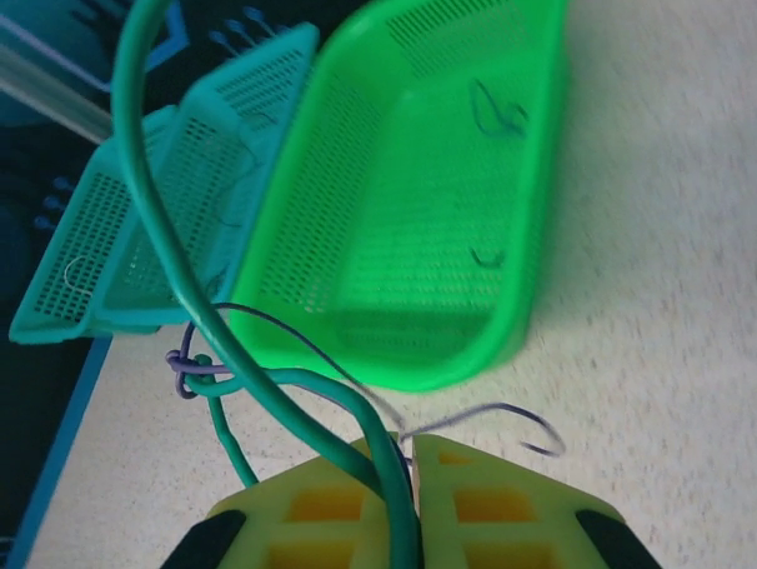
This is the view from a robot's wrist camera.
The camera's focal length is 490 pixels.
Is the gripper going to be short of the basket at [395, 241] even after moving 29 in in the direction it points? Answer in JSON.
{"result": false}
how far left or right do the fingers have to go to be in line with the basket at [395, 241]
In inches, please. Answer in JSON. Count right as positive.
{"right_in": -0.4}
